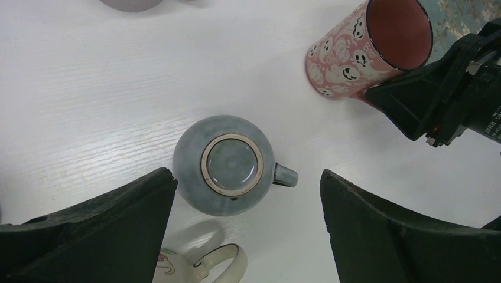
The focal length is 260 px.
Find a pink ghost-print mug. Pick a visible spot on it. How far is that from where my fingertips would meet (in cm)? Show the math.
Where the fingertips would meet: pixel (245, 172), depth ~ 14.9 cm
Pink ghost-print mug: pixel (383, 20), depth ~ 27.7 cm
Ahead = object depth - fingertip depth = 27.7 - 14.9 = 12.8 cm
Right of the fingertips ~ 14.7 cm
Down from the fingertips ~ -15.2 cm
Distance = sqrt(ahead**2 + right**2 + down**2) = sqrt(12.8**2 + 14.7**2 + (-15.2)**2) = 24.7 cm
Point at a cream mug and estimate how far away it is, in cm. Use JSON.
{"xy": [174, 271], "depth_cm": 21.7}
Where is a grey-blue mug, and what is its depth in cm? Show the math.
Pixel: (227, 170)
Edge pixels: (205, 118), (250, 208)
Apparent span = sqrt((250 - 205)**2 + (208 - 118)**2) = 101 px
Real span ~ 8.9 cm
Distance from the camera = focal length * real span / apparent span = 260 * 8.9 / 101 = 22.9 cm
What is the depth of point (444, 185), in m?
0.41
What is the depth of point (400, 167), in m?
0.39
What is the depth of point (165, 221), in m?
0.14
